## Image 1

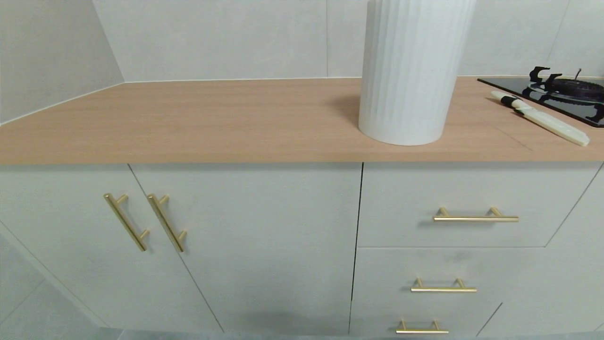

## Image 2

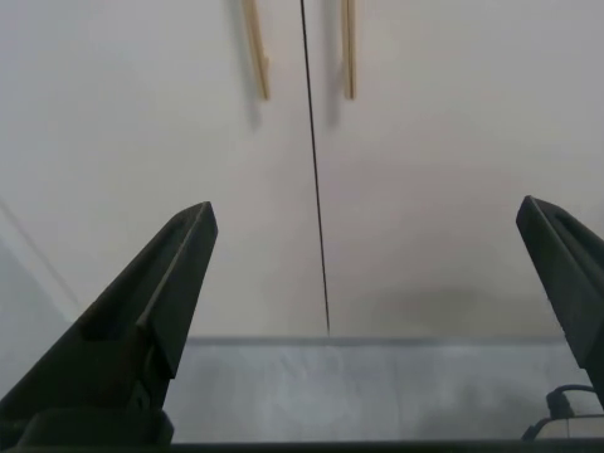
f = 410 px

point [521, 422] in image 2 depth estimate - 71 centimetres
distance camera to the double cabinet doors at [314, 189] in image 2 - 49 centimetres
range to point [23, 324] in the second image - 62 centimetres
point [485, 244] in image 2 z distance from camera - 55 centimetres
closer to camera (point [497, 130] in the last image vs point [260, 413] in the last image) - point [497, 130] in the last image
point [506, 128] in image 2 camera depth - 42 centimetres
